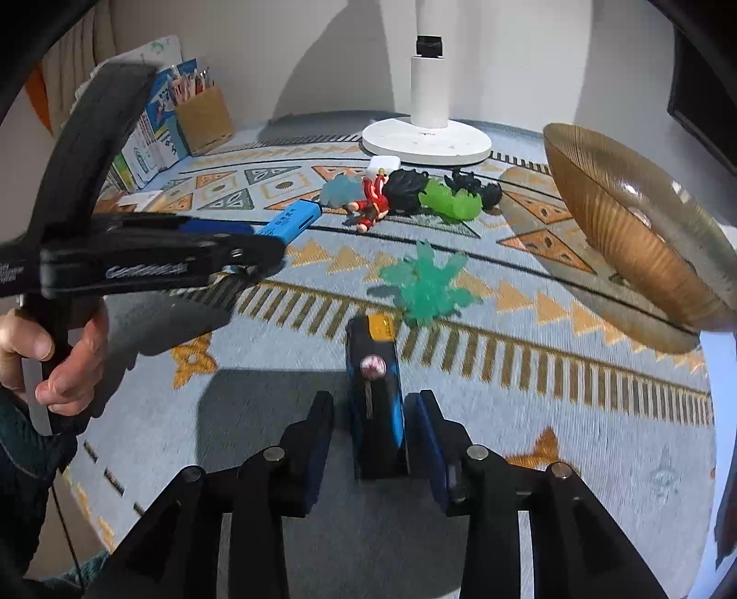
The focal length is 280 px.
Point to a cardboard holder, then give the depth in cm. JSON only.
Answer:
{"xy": [202, 117], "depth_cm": 32.9}

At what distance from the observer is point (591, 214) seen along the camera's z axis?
132 mm

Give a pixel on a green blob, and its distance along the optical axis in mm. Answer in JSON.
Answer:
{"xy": [449, 202], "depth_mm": 190}

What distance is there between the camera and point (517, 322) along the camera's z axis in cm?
14.7

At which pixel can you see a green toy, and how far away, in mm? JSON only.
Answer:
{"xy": [424, 286], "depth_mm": 148}

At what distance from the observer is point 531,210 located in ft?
0.69

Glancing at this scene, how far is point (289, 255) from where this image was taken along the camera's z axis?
190mm

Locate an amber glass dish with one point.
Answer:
(635,226)

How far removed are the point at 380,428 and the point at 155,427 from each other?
13.3 centimetres

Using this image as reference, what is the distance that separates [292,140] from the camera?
13.39 inches

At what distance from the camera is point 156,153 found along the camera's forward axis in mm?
347

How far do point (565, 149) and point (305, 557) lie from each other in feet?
1.25

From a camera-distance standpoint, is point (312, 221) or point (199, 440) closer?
point (199, 440)

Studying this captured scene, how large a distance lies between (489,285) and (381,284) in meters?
0.07

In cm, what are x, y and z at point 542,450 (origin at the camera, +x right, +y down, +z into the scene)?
(8.0, 5.9, 10.7)

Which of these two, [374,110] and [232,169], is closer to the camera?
[232,169]

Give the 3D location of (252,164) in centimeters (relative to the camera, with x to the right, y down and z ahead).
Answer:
(-15.7, -21.3, 30.5)

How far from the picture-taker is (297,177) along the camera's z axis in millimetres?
262

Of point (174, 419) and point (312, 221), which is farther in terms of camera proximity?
point (312, 221)

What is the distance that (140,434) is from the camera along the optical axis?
0.393 ft

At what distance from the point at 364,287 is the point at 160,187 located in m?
0.43
